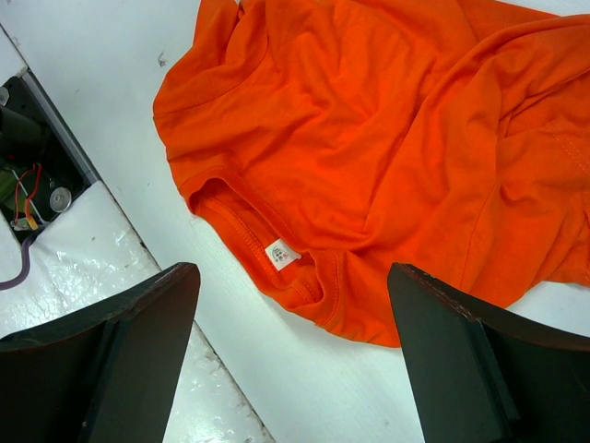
> how much distance between gripper fingers and the t-shirt at (369, 121)
Use m. Answer in JSON.
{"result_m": 0.222}
